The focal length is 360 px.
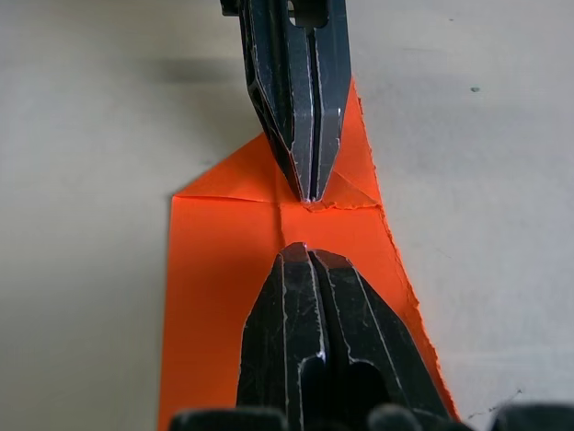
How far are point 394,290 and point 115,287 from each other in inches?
3.28

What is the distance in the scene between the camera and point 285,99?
0.108 m

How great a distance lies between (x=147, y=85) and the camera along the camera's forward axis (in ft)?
0.454

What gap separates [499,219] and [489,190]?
0.013 m

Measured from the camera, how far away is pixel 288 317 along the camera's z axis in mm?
65

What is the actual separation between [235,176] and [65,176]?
56 millimetres

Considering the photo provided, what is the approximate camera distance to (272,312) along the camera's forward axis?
2.65 inches

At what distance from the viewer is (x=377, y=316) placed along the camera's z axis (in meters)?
0.067

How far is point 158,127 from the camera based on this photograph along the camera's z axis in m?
0.131

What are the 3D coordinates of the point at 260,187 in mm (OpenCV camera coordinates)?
(-9, -10, 126)

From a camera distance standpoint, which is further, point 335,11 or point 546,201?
point 546,201

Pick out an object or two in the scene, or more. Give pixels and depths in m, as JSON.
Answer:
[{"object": "paper", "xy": [222, 245], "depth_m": 0.114}]

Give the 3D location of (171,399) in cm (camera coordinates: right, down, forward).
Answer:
(-3.0, 4.7, 9.2)

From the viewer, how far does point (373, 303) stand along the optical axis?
70 mm

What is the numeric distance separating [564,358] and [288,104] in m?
0.116

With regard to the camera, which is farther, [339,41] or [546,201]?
[546,201]

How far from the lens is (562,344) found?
0.373 feet
